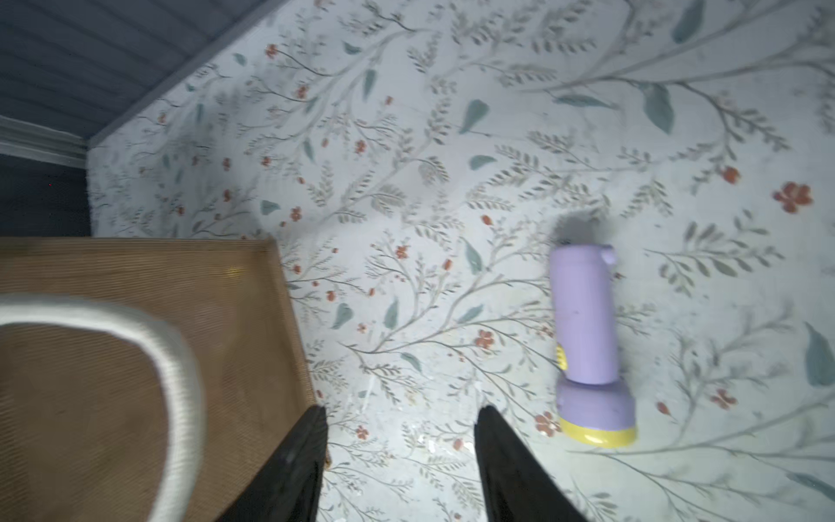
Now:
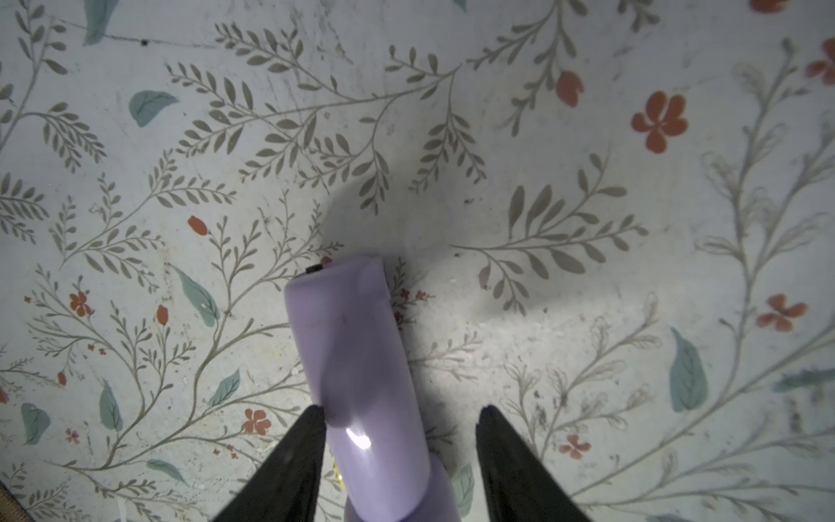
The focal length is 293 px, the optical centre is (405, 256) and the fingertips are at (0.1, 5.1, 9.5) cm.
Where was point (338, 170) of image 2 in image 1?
[578, 201]
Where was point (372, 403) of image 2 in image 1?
[595, 311]
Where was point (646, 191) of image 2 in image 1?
[783, 233]
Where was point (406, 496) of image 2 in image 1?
[603, 372]
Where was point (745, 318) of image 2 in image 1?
out of view
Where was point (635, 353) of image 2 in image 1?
[775, 335]
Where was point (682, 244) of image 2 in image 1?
[811, 268]
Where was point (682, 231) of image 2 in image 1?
[810, 260]
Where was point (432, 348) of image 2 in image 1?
[618, 309]
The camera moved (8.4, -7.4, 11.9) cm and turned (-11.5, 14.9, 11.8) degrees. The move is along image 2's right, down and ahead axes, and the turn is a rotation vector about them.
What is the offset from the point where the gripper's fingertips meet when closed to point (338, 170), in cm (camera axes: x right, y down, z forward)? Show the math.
Match in image 1: (578, 201)
Lens distortion: small
Without the rotation = (578, 201) rotated by (11.5, -14.9, -11.8) degrees = (476, 120)
Disparity in x = 476 − 338 = 138 px
Pixels from centre = 476 − 405 = 71 px
Depth = (focal length × move right − pixels from centre × move ahead) / disparity = (293 × 8.4 − 71 × 11.9) / 138 = (2461.2 − 844.9) / 138 = 1616.3 / 138 = 11.7 cm
Right of the camera ≈ -2.7 cm
Down from the camera ≈ -3.2 cm
From the fingertips = (right, down, depth) − fingertips = (-2.7, -3.2, 11.7) − (0.1, 5.1, 9.5) = (-2.8, -8.3, 2.2) cm
Between the fingers? no
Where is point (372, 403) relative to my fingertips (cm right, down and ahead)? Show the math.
Match in image 1: (595, 311)
Lens distortion: small
Without the rotation = (595, 311) rotated by (11.5, -14.9, -11.8) degrees = (501, 221)
Disparity in y = 221 − 403 = -182 px
Pixels from centre = 221 − 256 = -35 px
Depth = (focal length × move down − pixels from centre × move ahead) / disparity = (293 × (-7.4) − (-35) × 11.9) / (-182) = (-2168.2 − (-416.5)) / (-182) = -1751.7 / (-182) = 9.6 cm
Right of the camera ≈ -1.1 cm
Down from the camera ≈ 4.5 cm
From the fingertips = (right, down, depth) − fingertips = (-1.1, 4.5, 9.6) − (0.1, 5.1, 9.5) = (-1.2, -0.6, 0.1) cm
Between the fingers? yes
